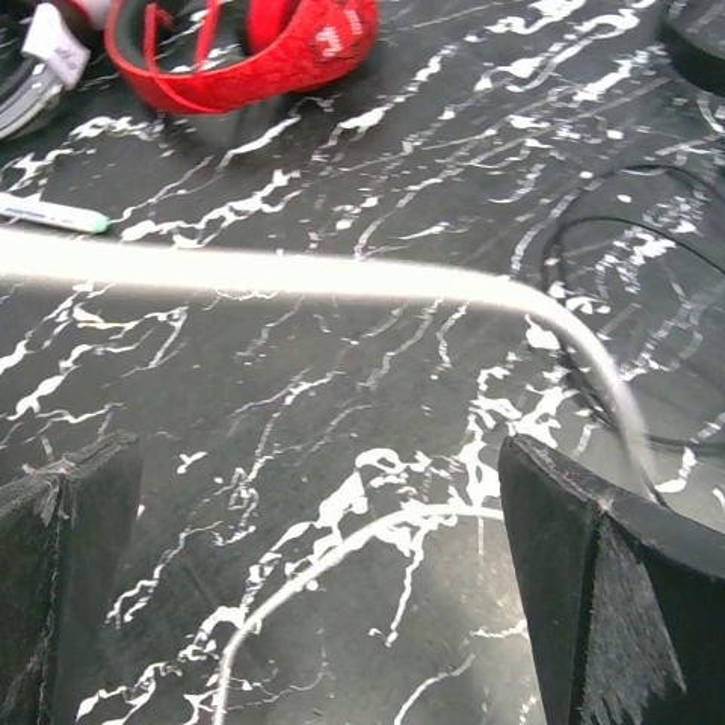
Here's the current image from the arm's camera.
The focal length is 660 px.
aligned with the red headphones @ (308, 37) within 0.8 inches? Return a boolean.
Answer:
False
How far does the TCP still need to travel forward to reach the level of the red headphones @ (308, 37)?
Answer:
31.5 centimetres
